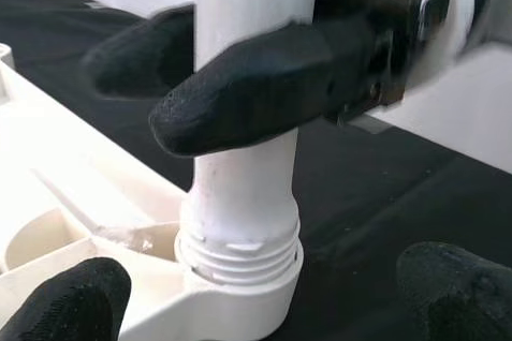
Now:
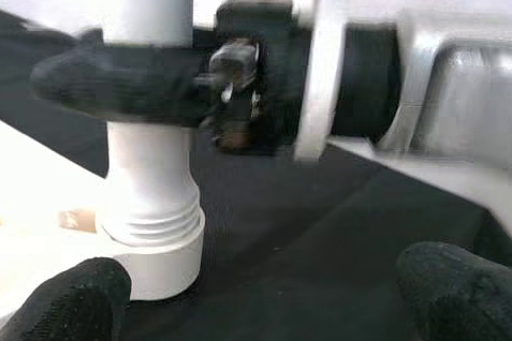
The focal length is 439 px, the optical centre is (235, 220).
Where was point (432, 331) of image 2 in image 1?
on the gripper
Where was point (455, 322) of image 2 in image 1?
on the gripper
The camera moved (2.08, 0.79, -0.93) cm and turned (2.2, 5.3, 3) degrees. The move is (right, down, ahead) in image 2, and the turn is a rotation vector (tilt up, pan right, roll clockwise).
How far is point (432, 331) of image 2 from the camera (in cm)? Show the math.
In image 1: it moves with the camera, so can't triangulate
Depth by eye ≈ 8.5 cm
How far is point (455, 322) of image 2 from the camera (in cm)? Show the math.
In image 1: it moves with the camera, so can't triangulate
Depth by eye ≈ 7.7 cm
